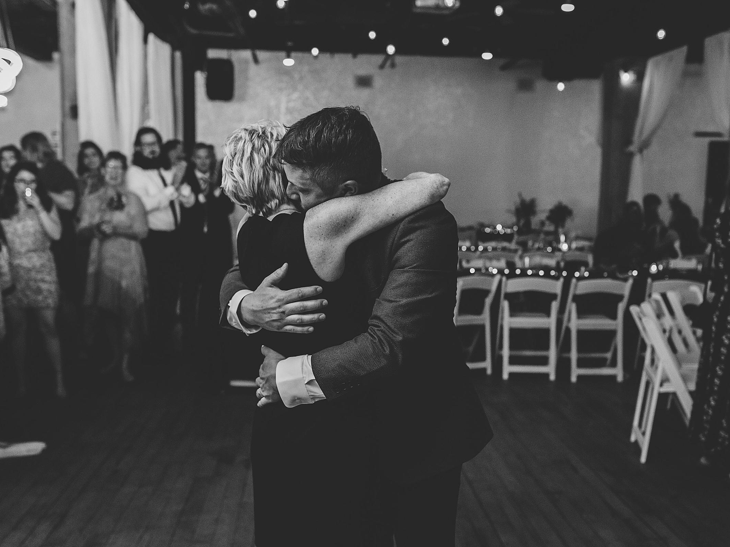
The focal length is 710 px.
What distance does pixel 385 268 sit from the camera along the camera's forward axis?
1347 mm

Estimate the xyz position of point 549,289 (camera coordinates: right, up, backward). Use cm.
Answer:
(143, -12, -550)

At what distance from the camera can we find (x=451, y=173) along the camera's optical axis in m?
11.9

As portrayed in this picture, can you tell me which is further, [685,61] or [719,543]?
[685,61]

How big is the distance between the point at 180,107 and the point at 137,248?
6332 millimetres

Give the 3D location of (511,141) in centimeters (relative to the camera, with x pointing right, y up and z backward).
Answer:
(244, 220, -1181)

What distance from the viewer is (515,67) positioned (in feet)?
38.3

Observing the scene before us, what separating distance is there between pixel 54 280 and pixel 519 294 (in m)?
3.71

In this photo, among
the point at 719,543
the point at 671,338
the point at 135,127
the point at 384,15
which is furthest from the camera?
the point at 384,15

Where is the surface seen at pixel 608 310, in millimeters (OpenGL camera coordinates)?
(2002, -305, -5840)

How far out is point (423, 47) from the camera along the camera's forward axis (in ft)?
36.3

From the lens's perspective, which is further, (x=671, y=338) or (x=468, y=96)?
(x=468, y=96)

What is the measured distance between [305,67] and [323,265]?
35.1 ft

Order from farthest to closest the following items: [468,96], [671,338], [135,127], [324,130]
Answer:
[468,96] → [135,127] → [671,338] → [324,130]

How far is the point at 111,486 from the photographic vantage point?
3.29 meters

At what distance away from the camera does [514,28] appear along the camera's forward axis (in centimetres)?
985

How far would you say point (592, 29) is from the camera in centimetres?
924

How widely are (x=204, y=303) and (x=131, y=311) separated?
0.76 meters

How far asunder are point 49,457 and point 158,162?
2.75 meters

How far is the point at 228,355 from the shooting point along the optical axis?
484cm

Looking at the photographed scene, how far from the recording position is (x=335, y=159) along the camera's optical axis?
1.24 m

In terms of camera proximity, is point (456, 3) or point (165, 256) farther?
point (456, 3)

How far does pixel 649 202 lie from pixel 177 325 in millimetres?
5685
